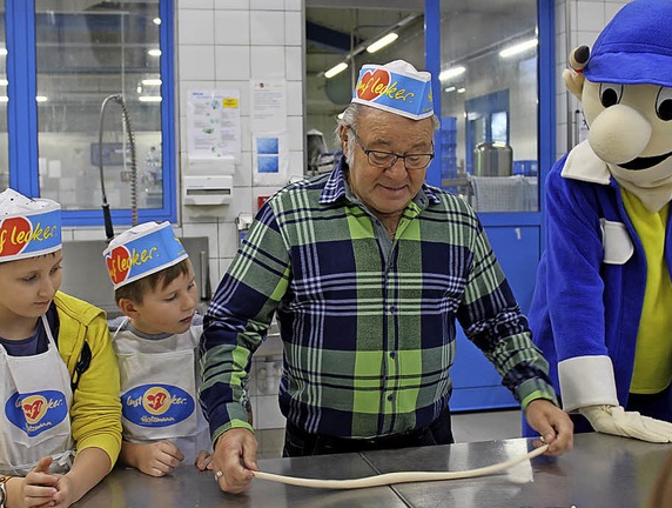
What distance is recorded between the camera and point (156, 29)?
3.73 metres

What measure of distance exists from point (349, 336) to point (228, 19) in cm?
244

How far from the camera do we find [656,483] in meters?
0.43

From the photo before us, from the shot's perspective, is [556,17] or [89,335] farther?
[556,17]

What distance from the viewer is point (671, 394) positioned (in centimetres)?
186

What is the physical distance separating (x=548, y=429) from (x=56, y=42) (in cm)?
296

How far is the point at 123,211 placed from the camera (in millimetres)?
3699

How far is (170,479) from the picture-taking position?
1457mm

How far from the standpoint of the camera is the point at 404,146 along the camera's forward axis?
155 centimetres

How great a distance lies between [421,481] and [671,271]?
752mm

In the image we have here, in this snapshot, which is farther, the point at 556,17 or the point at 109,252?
the point at 556,17

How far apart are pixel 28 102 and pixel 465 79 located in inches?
86.9

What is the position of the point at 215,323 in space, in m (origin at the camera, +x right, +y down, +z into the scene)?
(-0.23, 0.13, 1.53)

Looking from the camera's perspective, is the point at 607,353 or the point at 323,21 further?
the point at 323,21

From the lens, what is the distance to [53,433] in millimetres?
1475

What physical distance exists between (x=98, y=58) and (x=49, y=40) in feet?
0.72

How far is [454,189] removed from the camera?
431 centimetres

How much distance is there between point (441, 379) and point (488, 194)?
9.09 feet

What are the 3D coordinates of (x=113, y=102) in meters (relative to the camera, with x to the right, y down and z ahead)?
(-1.01, -0.69, 3.65)

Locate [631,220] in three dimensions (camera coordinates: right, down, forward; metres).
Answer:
(0.65, -0.07, 1.78)

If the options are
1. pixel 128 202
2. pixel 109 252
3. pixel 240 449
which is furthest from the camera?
pixel 128 202

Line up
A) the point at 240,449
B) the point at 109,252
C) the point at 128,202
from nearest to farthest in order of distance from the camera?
the point at 240,449 < the point at 109,252 < the point at 128,202

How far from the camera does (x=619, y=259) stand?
175 centimetres
